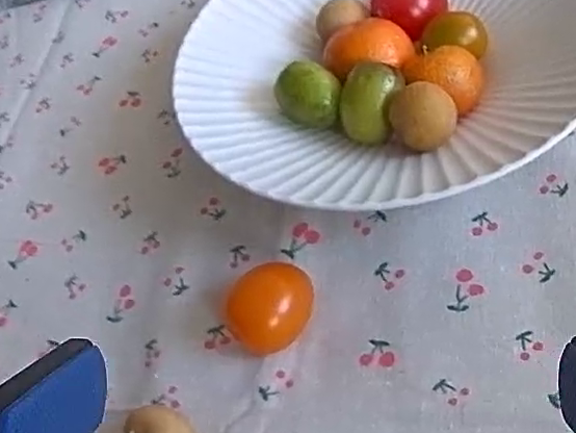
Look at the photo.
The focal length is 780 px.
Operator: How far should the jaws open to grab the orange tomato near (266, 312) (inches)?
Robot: 1.5
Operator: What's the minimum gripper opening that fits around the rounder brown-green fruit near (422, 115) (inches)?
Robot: 1.1
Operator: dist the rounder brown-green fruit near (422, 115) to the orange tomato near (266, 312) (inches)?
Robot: 3.9
